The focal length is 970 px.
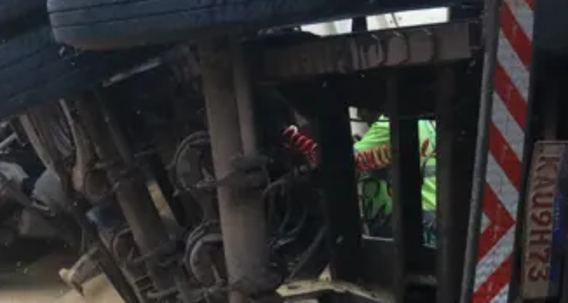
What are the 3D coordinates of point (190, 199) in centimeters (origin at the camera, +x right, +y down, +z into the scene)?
(-37, 19, 389)

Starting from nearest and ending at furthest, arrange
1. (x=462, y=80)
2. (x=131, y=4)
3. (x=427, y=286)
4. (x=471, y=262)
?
1. (x=471, y=262)
2. (x=131, y=4)
3. (x=462, y=80)
4. (x=427, y=286)

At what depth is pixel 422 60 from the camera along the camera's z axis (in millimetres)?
2366

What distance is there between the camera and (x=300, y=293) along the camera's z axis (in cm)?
362

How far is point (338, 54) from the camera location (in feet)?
8.54

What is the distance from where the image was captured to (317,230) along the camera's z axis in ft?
14.1

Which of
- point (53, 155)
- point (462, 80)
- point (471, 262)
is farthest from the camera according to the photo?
point (53, 155)

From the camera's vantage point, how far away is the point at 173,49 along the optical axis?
3.17m

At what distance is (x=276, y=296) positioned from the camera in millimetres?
2710

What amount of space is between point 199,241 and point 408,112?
2.70 ft

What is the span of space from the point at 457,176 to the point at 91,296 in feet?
13.8

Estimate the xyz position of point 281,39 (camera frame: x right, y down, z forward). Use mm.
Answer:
(-10, -319, 2800)

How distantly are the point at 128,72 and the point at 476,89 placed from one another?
1.23 metres

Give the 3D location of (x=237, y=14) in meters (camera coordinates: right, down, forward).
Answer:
(-0.11, -0.32, 2.29)

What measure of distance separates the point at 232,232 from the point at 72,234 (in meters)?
4.21

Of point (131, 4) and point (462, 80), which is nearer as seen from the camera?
point (131, 4)

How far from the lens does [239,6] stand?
2.29 m

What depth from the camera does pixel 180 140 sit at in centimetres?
394

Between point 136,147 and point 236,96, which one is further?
point 136,147

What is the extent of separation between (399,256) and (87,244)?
2.49 metres

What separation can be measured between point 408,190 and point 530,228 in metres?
1.53

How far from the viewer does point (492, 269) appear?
2.00 m

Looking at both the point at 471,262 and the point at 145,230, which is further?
the point at 145,230
